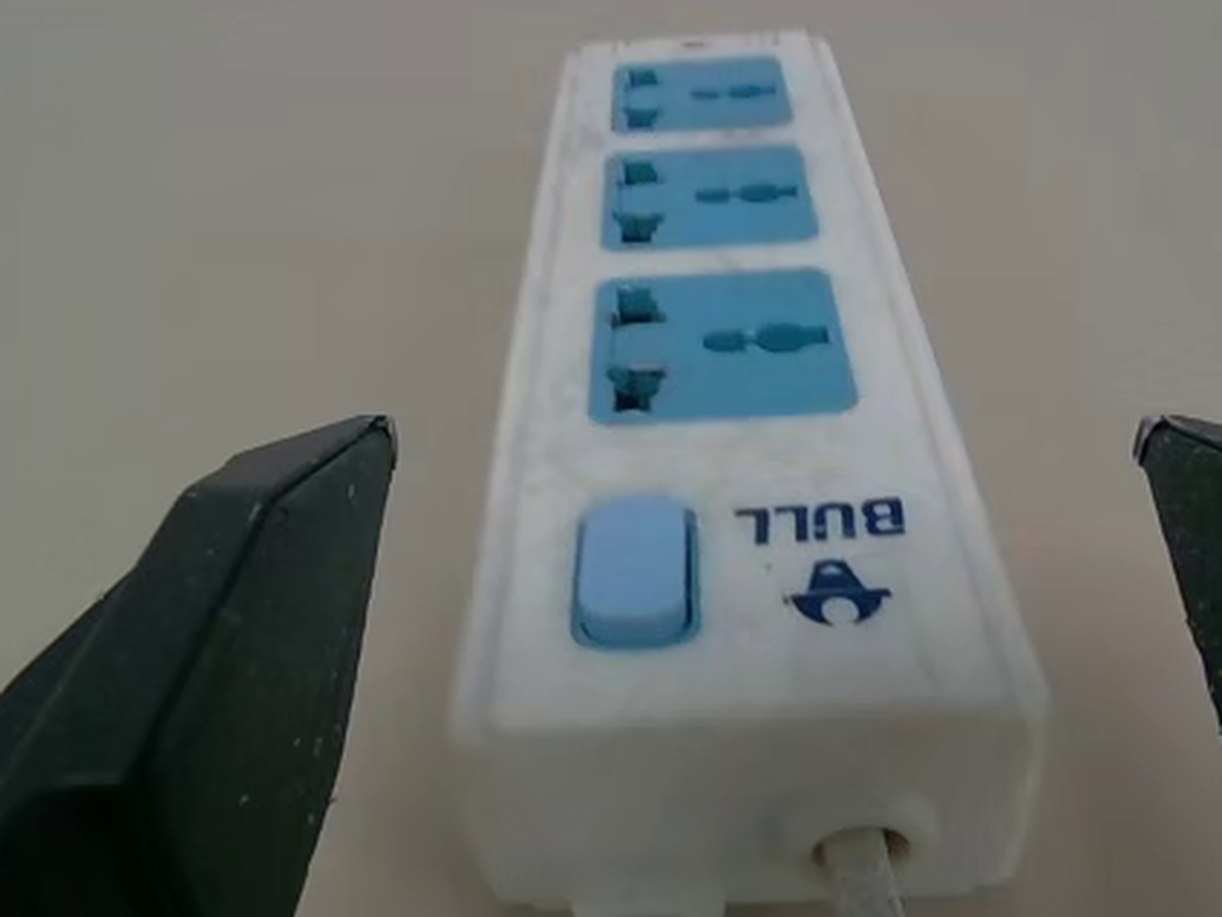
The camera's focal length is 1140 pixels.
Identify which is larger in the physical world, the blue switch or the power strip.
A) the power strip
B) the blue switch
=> A
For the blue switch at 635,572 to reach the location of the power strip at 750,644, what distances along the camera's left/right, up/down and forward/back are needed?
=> right by 1 centimeter, down by 1 centimeter, back by 0 centimeters
